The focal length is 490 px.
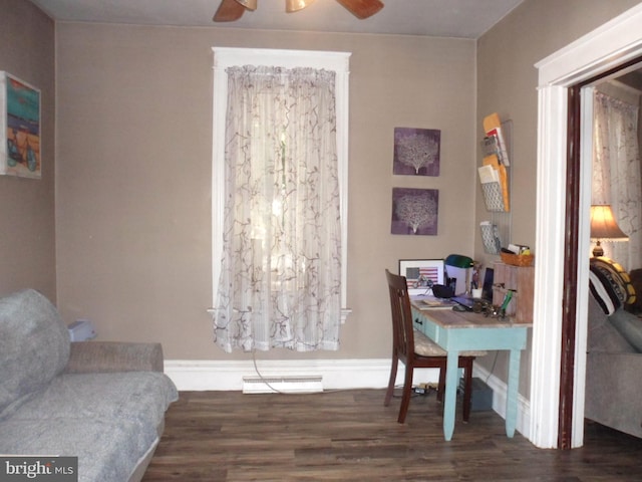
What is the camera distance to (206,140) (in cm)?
361

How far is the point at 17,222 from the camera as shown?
119 inches

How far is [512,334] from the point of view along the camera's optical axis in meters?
2.87

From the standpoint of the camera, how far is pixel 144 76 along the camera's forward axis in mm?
3566

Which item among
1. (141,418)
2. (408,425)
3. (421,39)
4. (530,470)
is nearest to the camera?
(141,418)

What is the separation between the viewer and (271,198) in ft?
11.6

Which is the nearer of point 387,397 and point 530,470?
point 530,470

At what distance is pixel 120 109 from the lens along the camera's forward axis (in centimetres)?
356

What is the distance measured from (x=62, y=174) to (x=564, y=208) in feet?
11.0

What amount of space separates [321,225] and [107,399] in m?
1.84

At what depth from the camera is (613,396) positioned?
9.61ft

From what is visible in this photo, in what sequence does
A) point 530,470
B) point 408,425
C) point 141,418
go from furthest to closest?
point 408,425 > point 530,470 > point 141,418

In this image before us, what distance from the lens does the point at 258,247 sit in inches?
140

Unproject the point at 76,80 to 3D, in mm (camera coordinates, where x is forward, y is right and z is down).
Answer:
(3533, -1765, -1156)

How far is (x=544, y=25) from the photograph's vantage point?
284 cm

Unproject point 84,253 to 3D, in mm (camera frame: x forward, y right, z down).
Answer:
(3590, -1735, 92)

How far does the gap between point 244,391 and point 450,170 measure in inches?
89.7

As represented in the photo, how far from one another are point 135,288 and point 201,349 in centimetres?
67

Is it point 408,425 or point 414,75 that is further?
point 414,75

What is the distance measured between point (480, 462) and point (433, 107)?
2462 millimetres

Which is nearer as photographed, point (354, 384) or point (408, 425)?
point (408, 425)

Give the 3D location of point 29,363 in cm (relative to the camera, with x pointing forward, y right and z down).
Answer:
(230, -137, 57)

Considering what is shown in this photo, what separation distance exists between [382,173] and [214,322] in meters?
1.70
